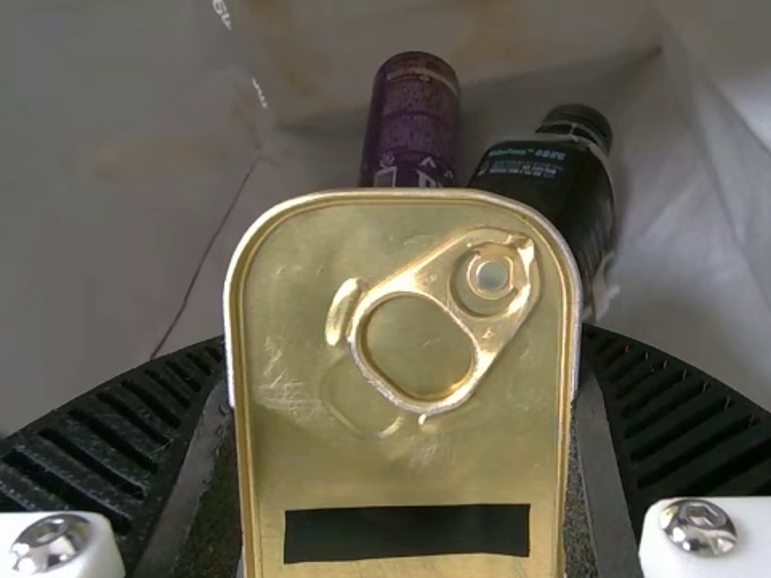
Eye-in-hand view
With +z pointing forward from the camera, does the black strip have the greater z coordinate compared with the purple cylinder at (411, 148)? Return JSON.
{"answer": "no"}

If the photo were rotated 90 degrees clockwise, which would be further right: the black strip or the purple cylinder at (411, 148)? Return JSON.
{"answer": "the purple cylinder"}

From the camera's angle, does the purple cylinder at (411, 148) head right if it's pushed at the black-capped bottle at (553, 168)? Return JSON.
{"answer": "yes"}

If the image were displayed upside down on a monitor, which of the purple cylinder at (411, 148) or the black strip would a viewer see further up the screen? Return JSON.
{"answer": "the black strip"}

